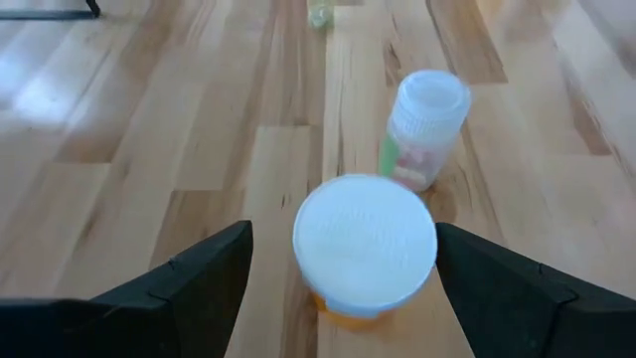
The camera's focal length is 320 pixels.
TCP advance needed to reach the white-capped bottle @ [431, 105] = 4 cm
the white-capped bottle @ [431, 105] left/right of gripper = right
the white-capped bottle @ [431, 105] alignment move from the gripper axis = right 4 cm and up 4 cm
